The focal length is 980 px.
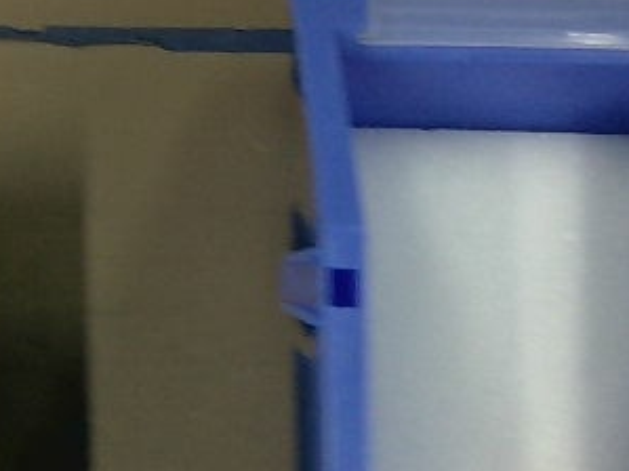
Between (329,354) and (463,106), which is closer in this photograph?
(329,354)

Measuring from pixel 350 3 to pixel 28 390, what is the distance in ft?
0.647

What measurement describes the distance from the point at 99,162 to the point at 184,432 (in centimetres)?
11.5

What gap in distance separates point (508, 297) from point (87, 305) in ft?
0.539

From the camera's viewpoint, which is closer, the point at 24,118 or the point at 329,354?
the point at 329,354

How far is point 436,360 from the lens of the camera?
0.376m

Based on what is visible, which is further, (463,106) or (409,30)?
(463,106)

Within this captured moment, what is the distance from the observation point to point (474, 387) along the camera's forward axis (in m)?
0.377

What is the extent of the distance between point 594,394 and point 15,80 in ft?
0.842

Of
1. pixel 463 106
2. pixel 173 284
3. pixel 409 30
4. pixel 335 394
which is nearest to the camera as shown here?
pixel 335 394

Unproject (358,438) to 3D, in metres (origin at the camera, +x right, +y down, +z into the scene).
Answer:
(0.011, 0.053, 0.262)

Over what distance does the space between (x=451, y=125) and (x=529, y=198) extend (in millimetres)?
40

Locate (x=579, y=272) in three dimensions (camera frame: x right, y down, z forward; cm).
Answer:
(9.8, 1.4, 38.3)

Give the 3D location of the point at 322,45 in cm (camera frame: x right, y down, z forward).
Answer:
(0.3, -6.4, 32.8)

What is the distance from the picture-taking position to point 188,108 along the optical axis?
399 millimetres

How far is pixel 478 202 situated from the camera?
38.1cm

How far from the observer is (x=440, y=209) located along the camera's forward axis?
0.379 metres

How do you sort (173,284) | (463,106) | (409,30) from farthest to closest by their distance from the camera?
(173,284) > (463,106) > (409,30)

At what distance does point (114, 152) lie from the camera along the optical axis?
39.5cm

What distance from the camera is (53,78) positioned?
39.3 centimetres

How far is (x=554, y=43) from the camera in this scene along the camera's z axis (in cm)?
34.8

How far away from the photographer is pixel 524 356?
380mm
